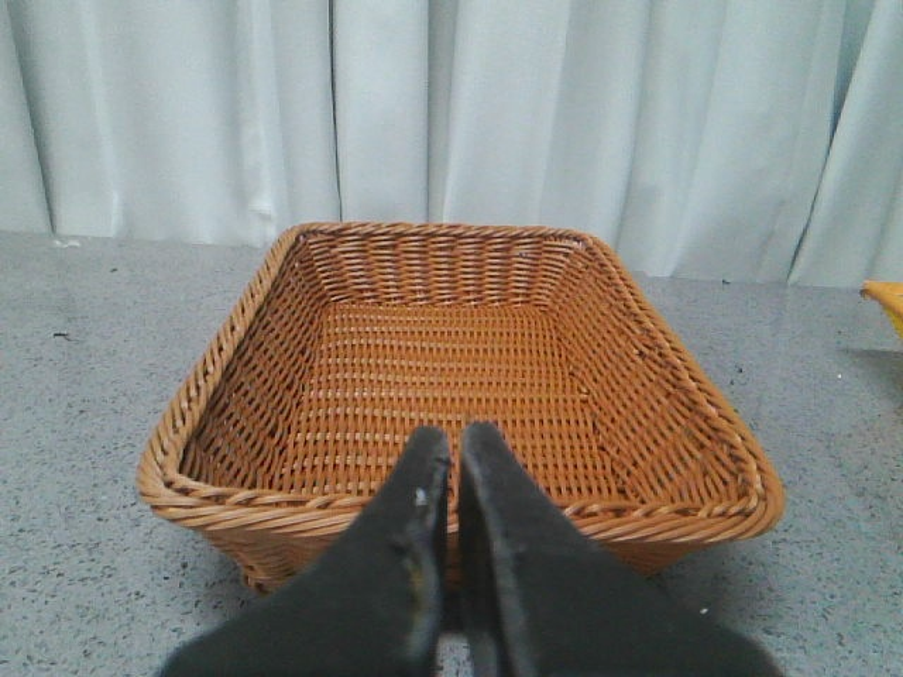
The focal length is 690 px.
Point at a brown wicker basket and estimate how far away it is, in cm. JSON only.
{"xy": [256, 325], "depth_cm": 38.2}
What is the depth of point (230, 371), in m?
0.333
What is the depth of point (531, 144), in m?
0.621
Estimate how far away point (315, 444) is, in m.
0.364
